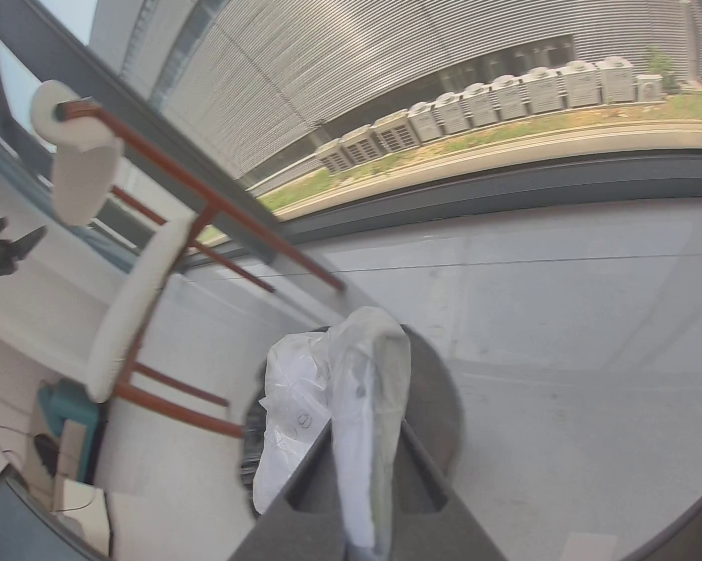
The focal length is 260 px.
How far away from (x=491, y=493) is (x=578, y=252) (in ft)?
1.451

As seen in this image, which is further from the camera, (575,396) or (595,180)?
(595,180)

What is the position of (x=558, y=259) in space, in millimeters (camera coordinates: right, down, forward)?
(388, -39, 400)

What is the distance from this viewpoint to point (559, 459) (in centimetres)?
25.6

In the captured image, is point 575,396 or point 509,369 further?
point 509,369

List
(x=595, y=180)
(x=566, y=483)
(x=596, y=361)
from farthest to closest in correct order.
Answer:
(x=595, y=180), (x=596, y=361), (x=566, y=483)

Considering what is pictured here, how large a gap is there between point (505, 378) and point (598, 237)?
326mm

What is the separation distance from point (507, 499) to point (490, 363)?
0.221 metres

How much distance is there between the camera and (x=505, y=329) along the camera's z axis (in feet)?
1.339

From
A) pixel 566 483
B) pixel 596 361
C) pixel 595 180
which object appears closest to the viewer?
pixel 566 483

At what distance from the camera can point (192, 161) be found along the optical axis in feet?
2.545

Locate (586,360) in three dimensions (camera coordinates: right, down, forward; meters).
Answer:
(0.361, 0.126, 0.299)

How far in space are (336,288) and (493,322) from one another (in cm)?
40.5

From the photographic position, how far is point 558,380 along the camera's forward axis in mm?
315

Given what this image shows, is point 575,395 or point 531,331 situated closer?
point 575,395

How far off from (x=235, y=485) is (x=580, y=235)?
100.6cm

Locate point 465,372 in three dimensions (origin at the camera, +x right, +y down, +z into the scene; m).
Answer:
(0.198, 0.161, 0.416)

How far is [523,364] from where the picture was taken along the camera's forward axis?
0.361 m

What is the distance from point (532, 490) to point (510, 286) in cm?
34.7

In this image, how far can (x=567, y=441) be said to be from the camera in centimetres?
26.3

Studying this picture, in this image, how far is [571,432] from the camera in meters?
0.266

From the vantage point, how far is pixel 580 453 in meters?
0.242

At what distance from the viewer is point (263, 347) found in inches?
31.58
